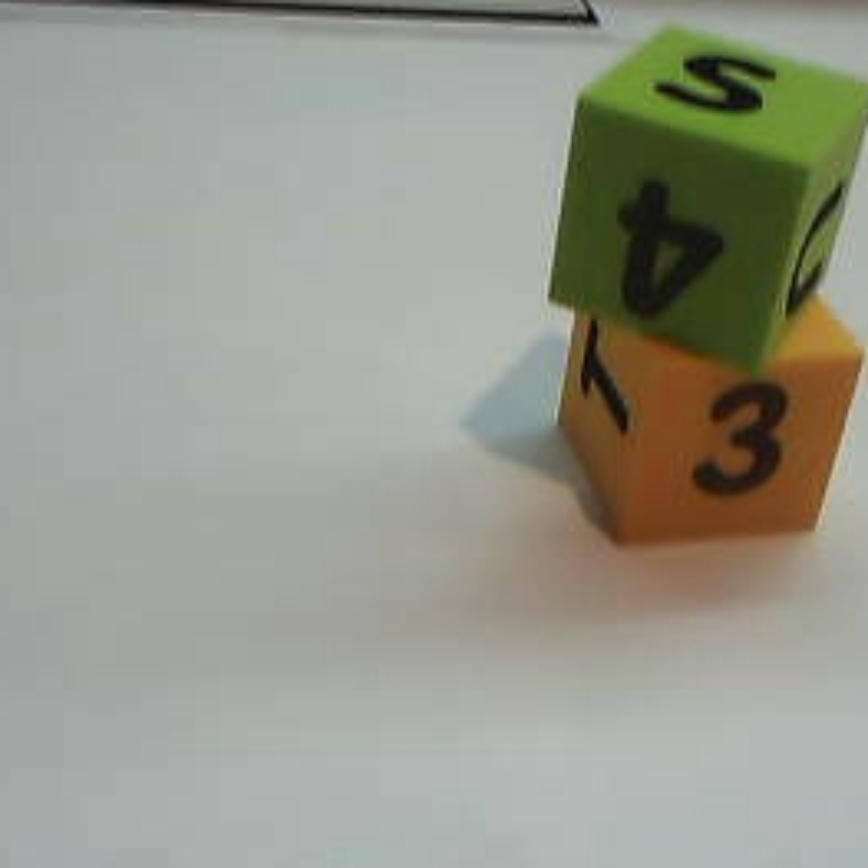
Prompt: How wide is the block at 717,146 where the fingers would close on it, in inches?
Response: Roughly 2.4 inches.

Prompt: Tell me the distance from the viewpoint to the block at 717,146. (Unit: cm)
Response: Roughly 29.8 centimetres.

